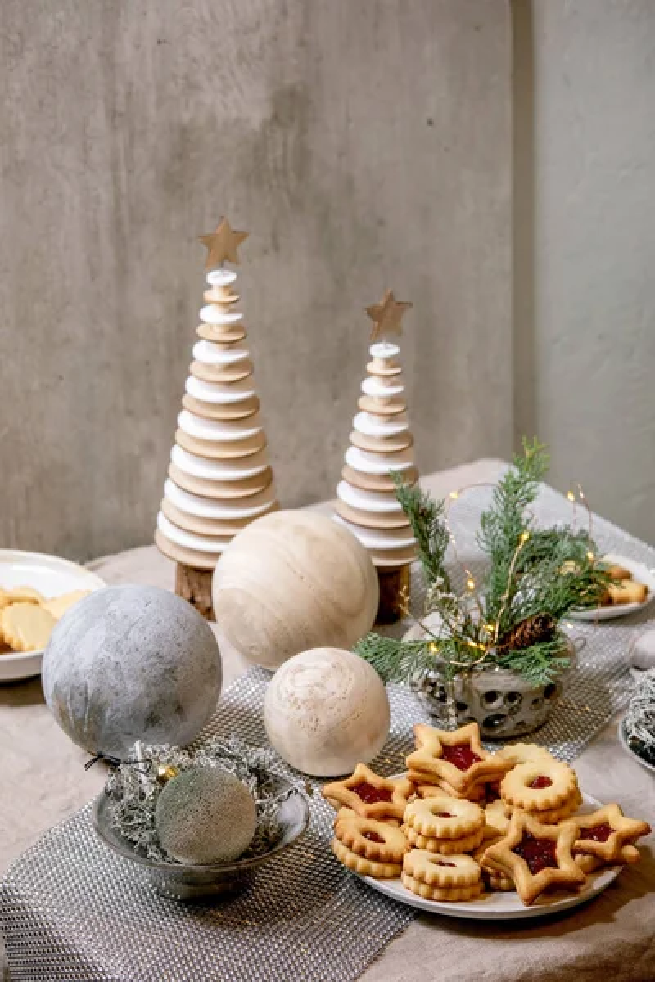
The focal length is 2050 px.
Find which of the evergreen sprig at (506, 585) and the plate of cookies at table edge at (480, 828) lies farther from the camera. The evergreen sprig
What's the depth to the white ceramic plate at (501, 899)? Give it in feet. 4.4 feet
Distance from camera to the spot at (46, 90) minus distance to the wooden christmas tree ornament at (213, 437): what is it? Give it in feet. 1.2 feet
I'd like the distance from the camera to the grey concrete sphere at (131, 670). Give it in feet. 4.8 feet
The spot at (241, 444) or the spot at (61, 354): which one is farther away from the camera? The spot at (61, 354)
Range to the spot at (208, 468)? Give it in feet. 5.7 feet
